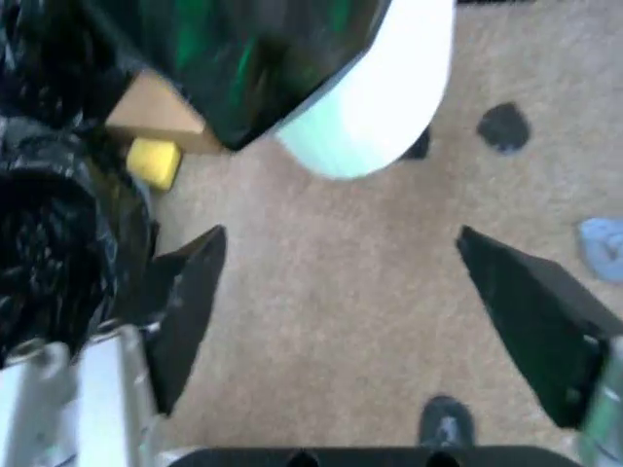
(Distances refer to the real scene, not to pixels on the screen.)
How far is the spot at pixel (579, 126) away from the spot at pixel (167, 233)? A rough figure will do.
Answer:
~65 cm
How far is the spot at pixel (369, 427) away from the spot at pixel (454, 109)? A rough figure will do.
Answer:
~37 cm
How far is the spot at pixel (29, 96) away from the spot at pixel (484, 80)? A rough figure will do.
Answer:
~79 cm
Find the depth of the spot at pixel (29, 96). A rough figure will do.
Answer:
~57 cm
